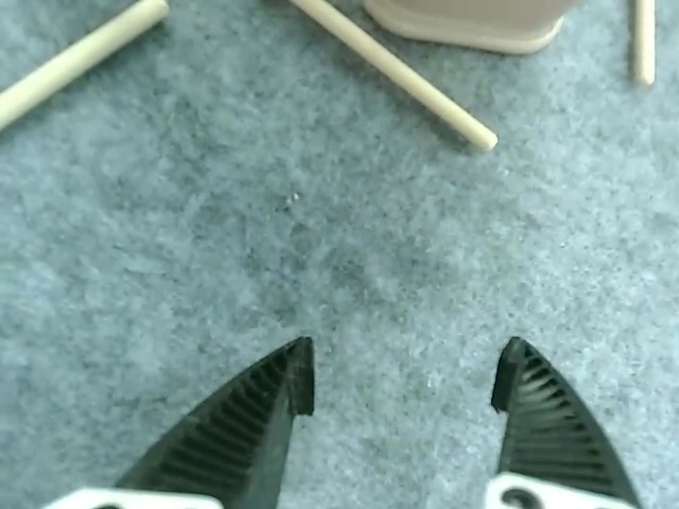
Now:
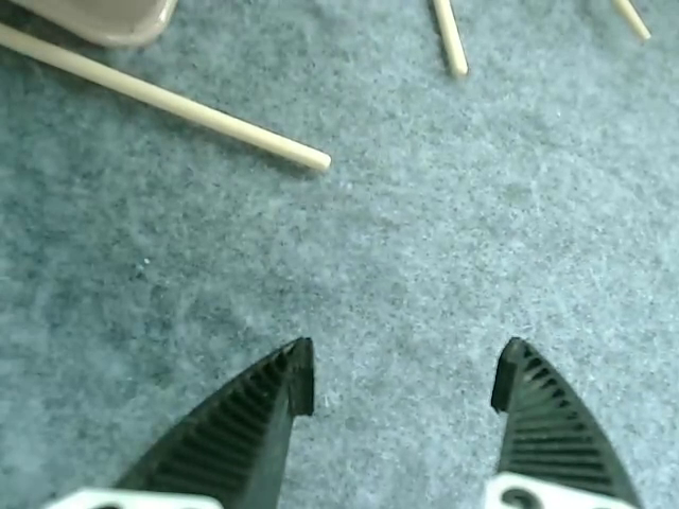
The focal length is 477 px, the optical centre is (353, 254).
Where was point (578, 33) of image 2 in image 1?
out of view
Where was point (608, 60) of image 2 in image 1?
out of view
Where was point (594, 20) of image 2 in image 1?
out of view
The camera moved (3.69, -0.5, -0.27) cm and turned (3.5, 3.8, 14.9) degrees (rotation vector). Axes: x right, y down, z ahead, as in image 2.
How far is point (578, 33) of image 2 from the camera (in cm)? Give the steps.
Same point in image 1: out of view, so can't triangulate
Depth by eye ~ 23.4 cm
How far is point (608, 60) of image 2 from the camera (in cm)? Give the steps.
Same point in image 1: out of view, so can't triangulate
Depth by eye ~ 23.6 cm
